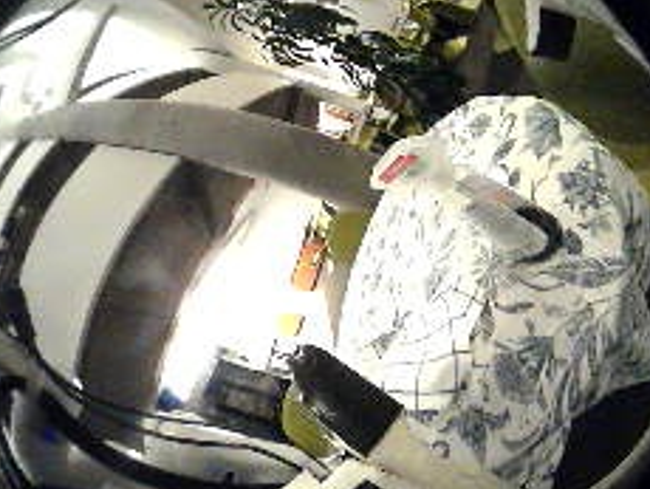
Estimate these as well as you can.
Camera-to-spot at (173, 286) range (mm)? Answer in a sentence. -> The distance between the lens and the spot at (173, 286) is 2212mm.
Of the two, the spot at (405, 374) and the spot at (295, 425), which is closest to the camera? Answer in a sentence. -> Between the spot at (405, 374) and the spot at (295, 425), the one that comes first in depth is the spot at (405, 374).
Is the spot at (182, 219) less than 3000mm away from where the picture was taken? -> Yes.
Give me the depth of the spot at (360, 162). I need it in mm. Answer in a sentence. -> The camera's distance to the spot at (360, 162) comes out to 1812mm.
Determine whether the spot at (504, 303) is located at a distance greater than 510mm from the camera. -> No.
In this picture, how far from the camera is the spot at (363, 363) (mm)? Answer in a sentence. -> The spot at (363, 363) sits 364mm from the camera.
